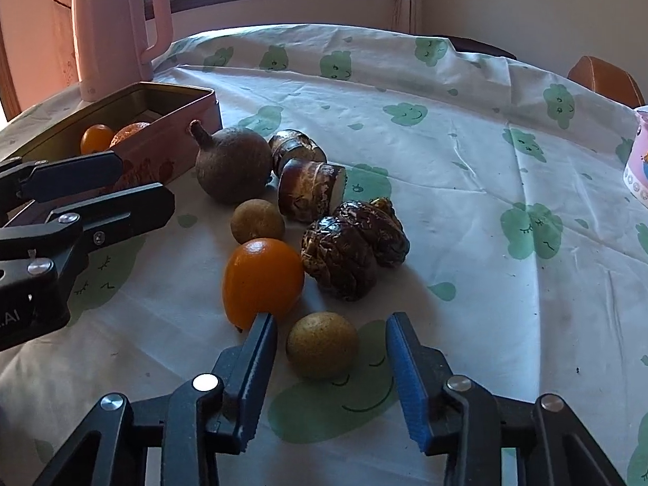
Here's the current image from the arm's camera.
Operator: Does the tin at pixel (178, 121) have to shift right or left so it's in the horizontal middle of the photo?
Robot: right
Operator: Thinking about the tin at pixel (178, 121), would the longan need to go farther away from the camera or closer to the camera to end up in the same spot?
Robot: farther
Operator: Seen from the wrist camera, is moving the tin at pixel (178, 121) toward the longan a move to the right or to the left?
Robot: right
